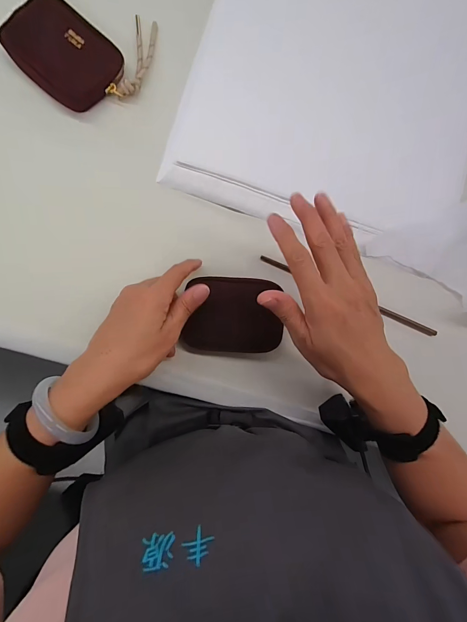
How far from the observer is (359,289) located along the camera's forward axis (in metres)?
0.250

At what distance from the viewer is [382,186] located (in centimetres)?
41.0

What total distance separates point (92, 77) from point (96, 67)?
0.012 meters

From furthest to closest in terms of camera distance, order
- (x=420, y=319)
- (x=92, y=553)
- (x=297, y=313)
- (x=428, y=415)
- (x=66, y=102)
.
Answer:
(x=420, y=319)
(x=66, y=102)
(x=428, y=415)
(x=297, y=313)
(x=92, y=553)

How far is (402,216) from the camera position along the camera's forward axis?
398 millimetres

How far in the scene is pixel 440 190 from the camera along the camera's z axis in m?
0.381

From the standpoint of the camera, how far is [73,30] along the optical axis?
1.061ft

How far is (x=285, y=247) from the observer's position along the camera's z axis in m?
0.250

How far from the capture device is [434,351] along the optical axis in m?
0.396

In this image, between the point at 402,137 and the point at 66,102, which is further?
the point at 402,137

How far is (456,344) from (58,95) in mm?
554

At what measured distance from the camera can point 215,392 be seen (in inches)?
14.52

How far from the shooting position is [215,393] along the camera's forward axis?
369mm

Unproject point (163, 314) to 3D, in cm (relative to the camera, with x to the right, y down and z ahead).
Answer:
(-6.4, 0.3, 27.4)

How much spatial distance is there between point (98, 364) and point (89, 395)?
0.026 m

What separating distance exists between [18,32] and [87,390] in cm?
37.3

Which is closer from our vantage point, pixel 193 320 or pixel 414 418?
pixel 414 418

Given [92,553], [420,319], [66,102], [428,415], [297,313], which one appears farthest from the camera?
[420,319]

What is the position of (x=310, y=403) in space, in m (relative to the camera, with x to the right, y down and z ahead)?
(0.091, 0.110, 0.359)

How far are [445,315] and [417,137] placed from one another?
0.761ft

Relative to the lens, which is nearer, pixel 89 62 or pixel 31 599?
pixel 31 599

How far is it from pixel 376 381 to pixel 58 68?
1.460 feet

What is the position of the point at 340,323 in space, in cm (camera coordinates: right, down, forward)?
(8.5, 1.0, 24.1)
